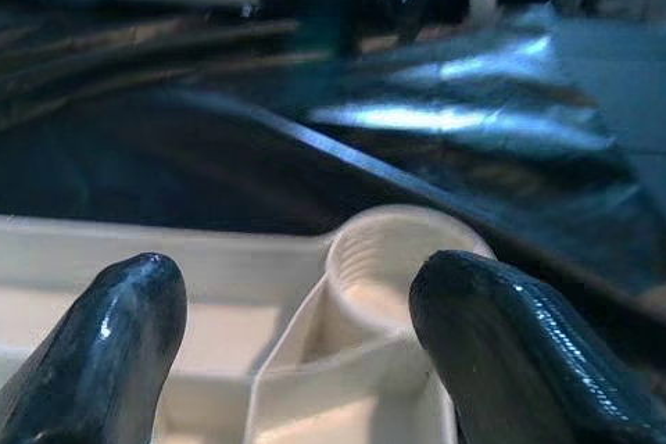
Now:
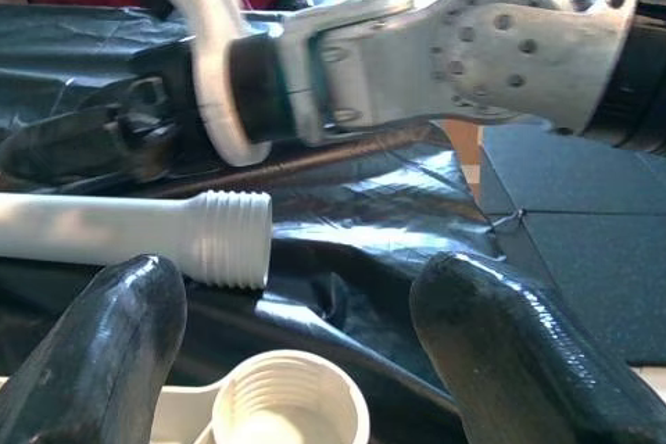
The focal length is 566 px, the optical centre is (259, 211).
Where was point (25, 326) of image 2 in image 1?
[111, 198]
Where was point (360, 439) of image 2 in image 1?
hidden
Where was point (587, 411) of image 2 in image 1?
on the gripper
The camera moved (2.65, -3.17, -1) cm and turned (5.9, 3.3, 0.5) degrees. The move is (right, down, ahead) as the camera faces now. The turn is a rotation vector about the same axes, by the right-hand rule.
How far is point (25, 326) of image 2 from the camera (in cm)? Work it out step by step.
In image 1: (111, 198)
Lens distortion: small
With the camera's turn undone = (111, 198) rotated by (-5.9, -3.3, -0.5) degrees = (75, 258)
Parallax in y = 258 - 326 = -68 px
Pixels from centre = 258 - 211 = 47 px
Depth = (focal length * move down - pixels from centre * move ahead) / parallax = (566 * (-3.17) - 47 * (-1)) / (-68) = (-1794.22 - (-47)) / (-68) = -1747.22 / (-68) = 25.7 cm
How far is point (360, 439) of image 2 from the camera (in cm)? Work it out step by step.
In image 1: hidden, so can't triangulate
Depth by eye: about 19.0 cm
